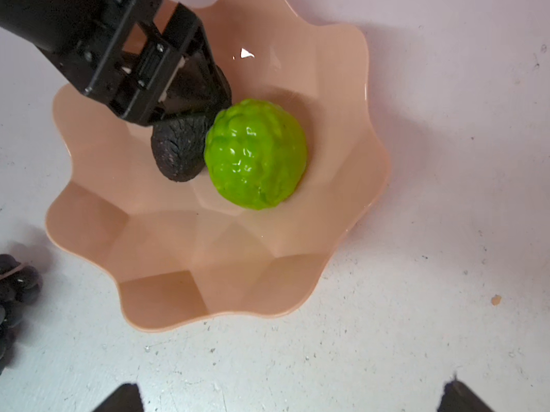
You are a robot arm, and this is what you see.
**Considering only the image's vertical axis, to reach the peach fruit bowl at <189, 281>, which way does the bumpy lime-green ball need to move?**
down

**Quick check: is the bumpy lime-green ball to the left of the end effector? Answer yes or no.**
yes

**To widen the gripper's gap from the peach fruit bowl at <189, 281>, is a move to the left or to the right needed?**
right

